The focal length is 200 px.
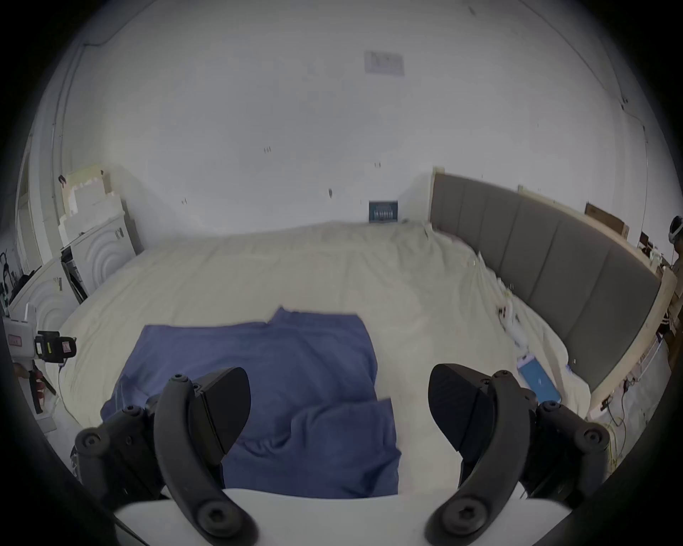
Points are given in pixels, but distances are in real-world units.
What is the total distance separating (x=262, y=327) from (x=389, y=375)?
30.8 cm

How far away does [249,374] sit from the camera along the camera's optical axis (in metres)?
0.346

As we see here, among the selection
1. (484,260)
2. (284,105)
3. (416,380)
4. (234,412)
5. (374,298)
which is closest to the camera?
(234,412)

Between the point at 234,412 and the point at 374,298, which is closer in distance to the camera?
the point at 234,412

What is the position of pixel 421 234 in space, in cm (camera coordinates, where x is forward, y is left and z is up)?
(89.6, -37.5, 18.6)

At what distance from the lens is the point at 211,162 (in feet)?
3.044

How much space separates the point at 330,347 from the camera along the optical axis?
40.1 cm

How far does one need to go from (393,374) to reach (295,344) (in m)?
0.214

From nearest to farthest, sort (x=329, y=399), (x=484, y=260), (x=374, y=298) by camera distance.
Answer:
(x=329, y=399) → (x=374, y=298) → (x=484, y=260)

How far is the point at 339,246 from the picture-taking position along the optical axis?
0.820m

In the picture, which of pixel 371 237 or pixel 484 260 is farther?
pixel 371 237

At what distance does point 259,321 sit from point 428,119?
129.7cm

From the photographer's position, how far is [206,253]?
2.800ft

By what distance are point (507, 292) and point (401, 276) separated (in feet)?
1.108

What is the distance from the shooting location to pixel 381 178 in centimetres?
106.5

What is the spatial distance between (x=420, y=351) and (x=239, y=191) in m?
1.206

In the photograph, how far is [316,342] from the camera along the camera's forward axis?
41.1 cm

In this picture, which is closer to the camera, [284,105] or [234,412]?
[234,412]

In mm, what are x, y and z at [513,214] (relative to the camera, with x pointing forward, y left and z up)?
(453, -522, 181)

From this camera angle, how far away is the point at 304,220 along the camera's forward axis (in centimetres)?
116.7

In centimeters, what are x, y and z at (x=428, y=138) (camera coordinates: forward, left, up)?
(93.9, -50.6, 78.5)

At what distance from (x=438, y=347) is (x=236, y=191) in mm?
1246

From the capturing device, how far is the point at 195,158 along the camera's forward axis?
2.939 feet
